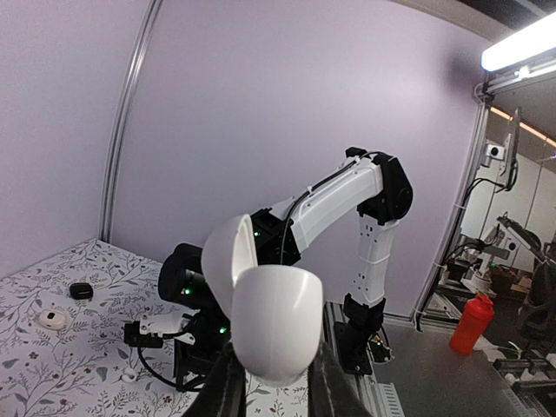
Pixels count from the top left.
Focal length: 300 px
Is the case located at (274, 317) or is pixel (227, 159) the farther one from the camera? Pixel (227, 159)
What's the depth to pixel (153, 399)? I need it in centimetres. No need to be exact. 35 cm
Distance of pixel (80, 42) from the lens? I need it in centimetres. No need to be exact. 52 cm
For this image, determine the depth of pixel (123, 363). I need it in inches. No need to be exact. 16 in
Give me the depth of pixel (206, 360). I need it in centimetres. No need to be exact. 33 cm
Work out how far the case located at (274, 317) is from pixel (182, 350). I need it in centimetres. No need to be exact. 35 cm
